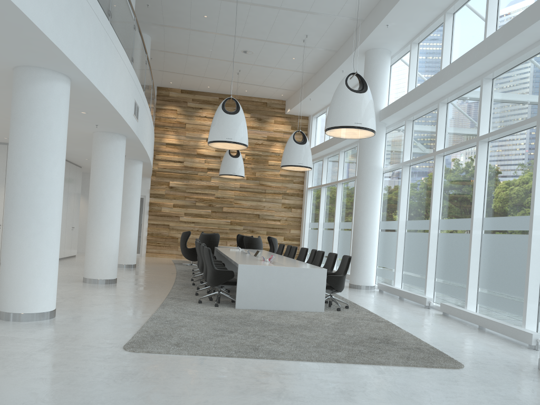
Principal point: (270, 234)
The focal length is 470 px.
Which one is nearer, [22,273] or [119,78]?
[22,273]

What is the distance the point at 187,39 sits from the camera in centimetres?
1352

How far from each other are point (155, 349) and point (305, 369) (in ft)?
5.04

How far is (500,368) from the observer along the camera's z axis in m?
5.04

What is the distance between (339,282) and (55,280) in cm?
451

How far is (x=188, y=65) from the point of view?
1568cm

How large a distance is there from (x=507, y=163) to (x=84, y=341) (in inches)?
265

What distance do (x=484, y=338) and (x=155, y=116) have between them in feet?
50.0

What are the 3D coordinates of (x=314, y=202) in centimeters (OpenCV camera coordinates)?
(176, -128, 1864)

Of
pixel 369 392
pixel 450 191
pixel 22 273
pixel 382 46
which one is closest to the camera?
pixel 369 392

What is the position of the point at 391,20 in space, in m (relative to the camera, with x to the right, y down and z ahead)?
(2.67, -4.74, 10.33)

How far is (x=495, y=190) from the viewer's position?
779cm

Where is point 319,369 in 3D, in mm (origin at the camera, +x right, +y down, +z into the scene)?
(478, 1303, 4530)

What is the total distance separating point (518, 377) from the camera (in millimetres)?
4715

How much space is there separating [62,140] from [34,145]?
364 millimetres

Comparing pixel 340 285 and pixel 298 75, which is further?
pixel 298 75

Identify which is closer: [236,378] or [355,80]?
[236,378]

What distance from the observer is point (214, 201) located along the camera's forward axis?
18.7 meters

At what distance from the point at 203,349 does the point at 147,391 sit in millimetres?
1311

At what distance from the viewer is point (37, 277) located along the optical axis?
5.76 meters

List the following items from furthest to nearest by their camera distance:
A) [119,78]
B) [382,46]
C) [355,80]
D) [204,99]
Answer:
[204,99] → [355,80] → [382,46] → [119,78]

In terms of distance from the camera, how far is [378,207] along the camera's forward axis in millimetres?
11998

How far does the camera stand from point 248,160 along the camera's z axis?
62.0 ft
